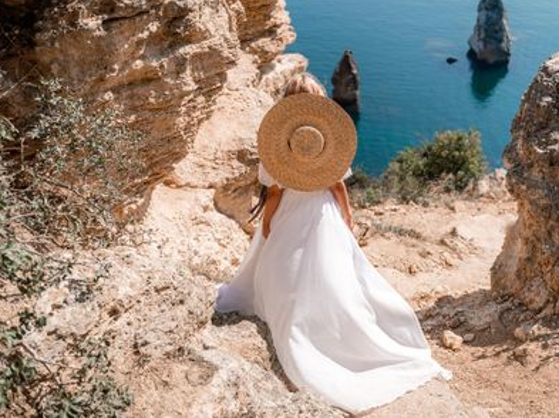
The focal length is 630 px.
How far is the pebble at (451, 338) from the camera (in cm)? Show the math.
Endpoints: (439, 334), (461, 346)
Actual size ≈ 22.9 cm
Apparent size = √((461 − 439)² + (346 − 334)²) = 25 px
Depth = focal length × actual size ÷ apparent size = 630 × 22.9 ÷ 25 = 577.1 cm
